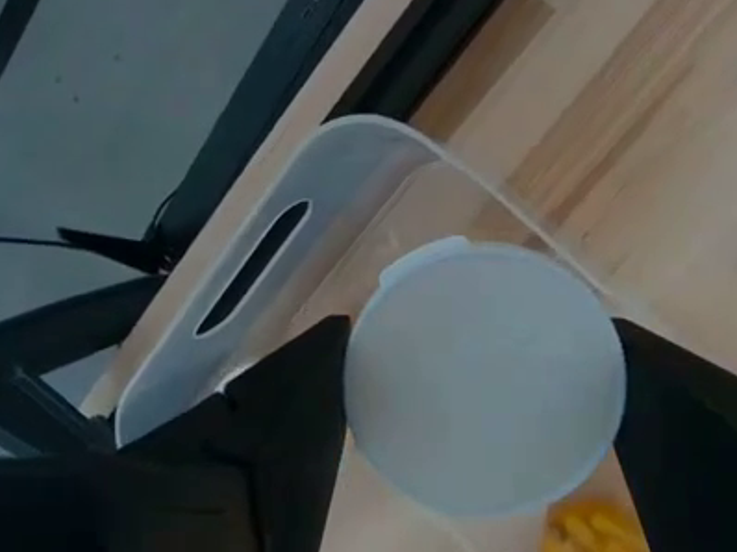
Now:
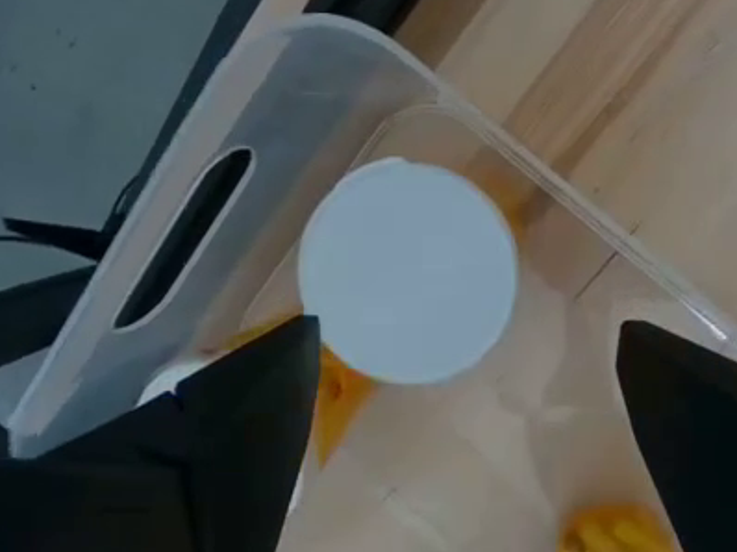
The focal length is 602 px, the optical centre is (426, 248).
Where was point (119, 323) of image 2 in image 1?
[199, 330]
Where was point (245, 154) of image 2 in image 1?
[304, 204]
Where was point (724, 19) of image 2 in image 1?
[689, 103]
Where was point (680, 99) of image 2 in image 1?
[653, 165]
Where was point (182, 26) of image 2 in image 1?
[218, 47]
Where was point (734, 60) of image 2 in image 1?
[696, 136]
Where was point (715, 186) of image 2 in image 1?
[680, 237]
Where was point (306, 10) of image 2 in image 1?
[352, 84]
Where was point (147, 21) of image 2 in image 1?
[185, 40]
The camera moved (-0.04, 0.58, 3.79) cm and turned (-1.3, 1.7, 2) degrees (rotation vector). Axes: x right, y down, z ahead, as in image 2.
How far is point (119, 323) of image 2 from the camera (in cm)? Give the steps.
Match in image 1: (199, 330)
Lens distortion: small
Without the rotation = (199, 330) rotated by (1.3, -1.7, -2) degrees = (182, 325)
Parallax in x = 182 − 119 = 63 px
Pixels from centre = 182 − 426 = -244 px
Depth = (focal length × move right − pixels from centre × move ahead) ÷ parallax = (602 × (-0.04) − (-244) × 3.79) ÷ 63 = (-24.08 − (-924.76)) ÷ 63 = 900.68 ÷ 63 = 14.3 cm
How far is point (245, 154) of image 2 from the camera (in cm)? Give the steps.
Match in image 1: (304, 204)
Lens distortion: small
Without the rotation = (304, 204) rotated by (1.3, -1.7, -2) degrees = (283, 195)
Parallax in y = 195 − 154 = 41 px
Pixels from centre = 195 − 248 = -53 px
Depth = (focal length × move down − pixels from centre × move ahead) ÷ parallax = (602 × 0.58 − (-53) × 3.79) ÷ 41 = (349.16 − (-200.87)) ÷ 41 = 550.03 ÷ 41 = 13.4 cm
